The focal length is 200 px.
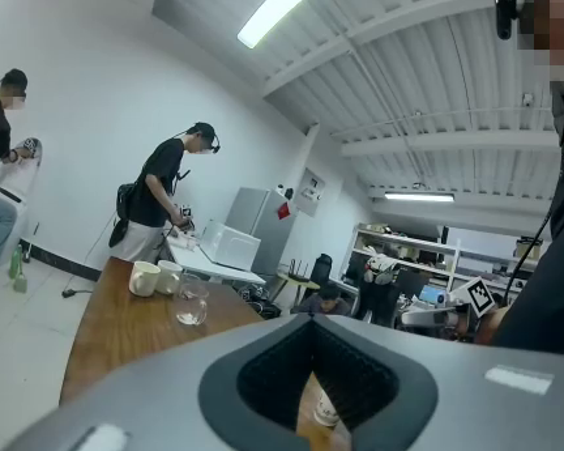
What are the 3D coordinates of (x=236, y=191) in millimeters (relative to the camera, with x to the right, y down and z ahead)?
(-561, -415, 2402)

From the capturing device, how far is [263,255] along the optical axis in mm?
2033

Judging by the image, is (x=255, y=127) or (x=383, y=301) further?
(x=255, y=127)

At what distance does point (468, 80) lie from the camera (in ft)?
3.345

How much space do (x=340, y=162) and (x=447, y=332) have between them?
3276 mm

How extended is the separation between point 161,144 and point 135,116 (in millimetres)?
789

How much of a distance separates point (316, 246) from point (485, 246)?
4.428m

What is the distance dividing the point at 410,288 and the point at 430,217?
1.694 meters

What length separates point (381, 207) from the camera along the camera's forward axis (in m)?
4.076

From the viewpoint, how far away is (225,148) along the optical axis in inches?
87.15

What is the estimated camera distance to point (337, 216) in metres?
3.404

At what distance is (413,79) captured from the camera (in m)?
1.363

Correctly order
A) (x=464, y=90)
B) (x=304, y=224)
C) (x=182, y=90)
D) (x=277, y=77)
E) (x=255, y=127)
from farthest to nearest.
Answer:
1. (x=304, y=224)
2. (x=255, y=127)
3. (x=277, y=77)
4. (x=182, y=90)
5. (x=464, y=90)

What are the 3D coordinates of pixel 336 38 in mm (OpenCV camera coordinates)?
(440, -1703, 1302)

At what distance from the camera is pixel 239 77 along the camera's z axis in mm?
2137

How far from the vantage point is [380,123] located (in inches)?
85.01

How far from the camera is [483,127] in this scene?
1.361 metres

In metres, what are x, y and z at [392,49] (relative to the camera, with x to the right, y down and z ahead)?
(0.937, -1.581, 1.189)

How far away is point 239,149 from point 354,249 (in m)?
2.865

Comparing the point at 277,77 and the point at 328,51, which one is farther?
the point at 277,77

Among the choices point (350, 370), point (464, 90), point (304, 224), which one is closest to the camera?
point (350, 370)

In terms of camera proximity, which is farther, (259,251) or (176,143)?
(259,251)

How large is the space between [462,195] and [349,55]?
119.24 inches
